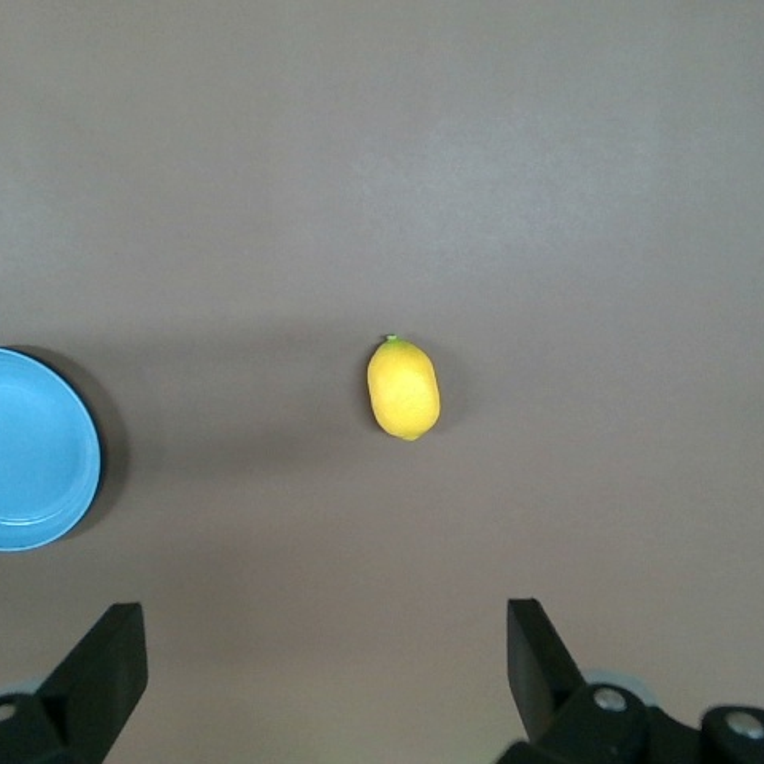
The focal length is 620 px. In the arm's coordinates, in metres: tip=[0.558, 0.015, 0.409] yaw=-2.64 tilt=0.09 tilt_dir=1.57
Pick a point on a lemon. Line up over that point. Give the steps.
Lemon: pixel (401, 373)
Going straight down, the gripper lands at: (369, 369)
Error right in the picture: about 0.028 m
Error up in the picture: about 0.001 m
Picture right, in the arm's axes = (cos(yaw), sin(yaw)) = (cos(-2.64), sin(-2.64)) = (-0.877, -0.481)
Picture up, in the arm's axes = (-sin(yaw), cos(yaw)) = (0.481, -0.877)
Move = error right * picture right + error up * picture up = 0.028 * (-0.877, -0.481) + 0.001 * (0.481, -0.877) = (-0.024, -0.014) m
Goal = tip + move = (0.558, 0.015) + (-0.024, -0.014) = (0.534, 0.001) m
Length of the move = sqrt((-0.024)^2 + (-0.014)^2) = 0.028 m
Already lined up (within 0.02 m)? 0.028 >= 0.02, so no
